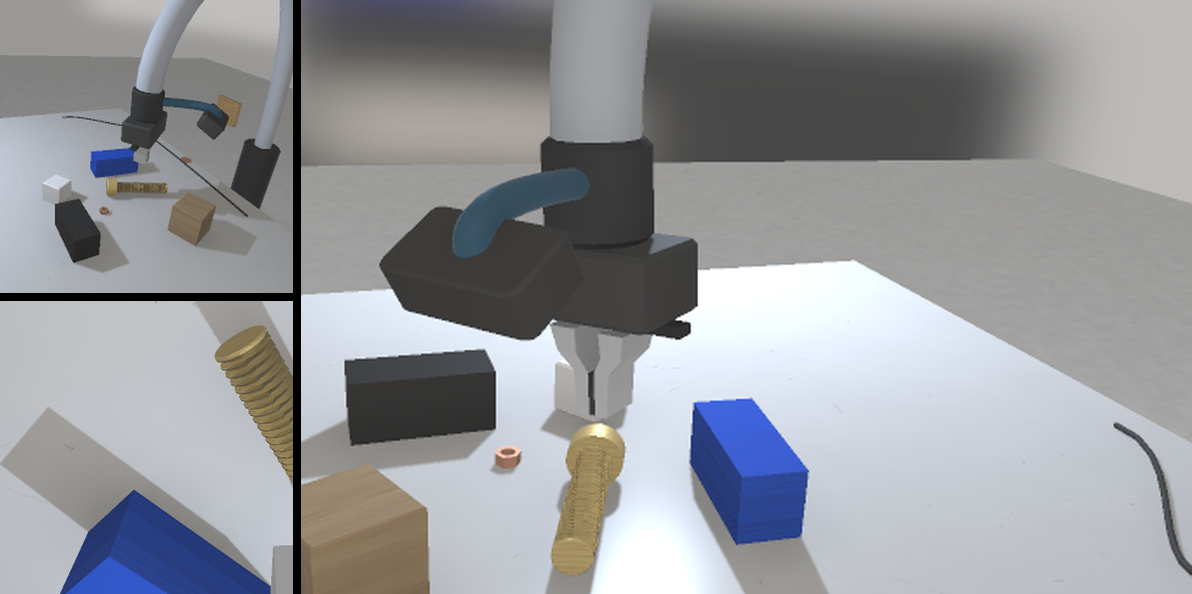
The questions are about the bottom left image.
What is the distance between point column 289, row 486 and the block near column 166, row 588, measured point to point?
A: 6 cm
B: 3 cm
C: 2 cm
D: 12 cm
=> A
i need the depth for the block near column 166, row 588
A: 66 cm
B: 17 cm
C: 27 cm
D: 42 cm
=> B
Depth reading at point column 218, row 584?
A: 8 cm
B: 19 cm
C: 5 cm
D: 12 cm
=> B
